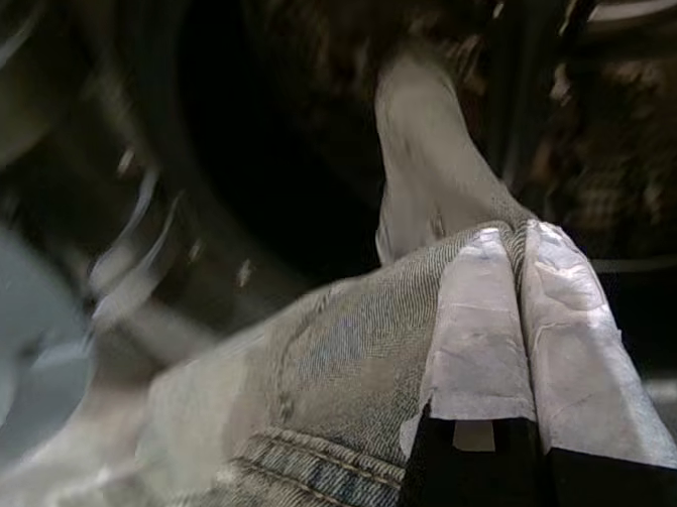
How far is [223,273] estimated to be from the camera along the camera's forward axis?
1.636ft

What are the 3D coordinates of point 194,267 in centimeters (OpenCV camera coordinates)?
(-9.9, 1.0, 49.0)

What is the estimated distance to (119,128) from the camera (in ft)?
1.214

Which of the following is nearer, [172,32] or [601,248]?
[172,32]

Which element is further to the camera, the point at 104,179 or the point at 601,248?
the point at 601,248

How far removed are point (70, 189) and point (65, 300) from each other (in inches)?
2.31

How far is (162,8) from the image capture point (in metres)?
0.296

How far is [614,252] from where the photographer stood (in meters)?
0.531

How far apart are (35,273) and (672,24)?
2.376 feet

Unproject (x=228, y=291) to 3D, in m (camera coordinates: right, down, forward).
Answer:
(-0.079, 0.028, 0.511)

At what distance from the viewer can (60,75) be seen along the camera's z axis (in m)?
0.314

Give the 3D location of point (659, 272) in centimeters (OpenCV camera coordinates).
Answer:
(26.1, 1.5, 49.9)

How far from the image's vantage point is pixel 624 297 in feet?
1.653

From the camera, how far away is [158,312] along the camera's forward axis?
50.2cm

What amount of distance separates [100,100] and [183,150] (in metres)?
0.045

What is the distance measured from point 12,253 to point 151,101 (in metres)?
0.095

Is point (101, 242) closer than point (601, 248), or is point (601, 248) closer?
point (101, 242)

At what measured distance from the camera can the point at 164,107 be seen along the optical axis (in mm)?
346

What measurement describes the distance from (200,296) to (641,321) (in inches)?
13.30

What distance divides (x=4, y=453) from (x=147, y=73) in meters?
0.320

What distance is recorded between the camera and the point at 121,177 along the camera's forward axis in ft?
1.298
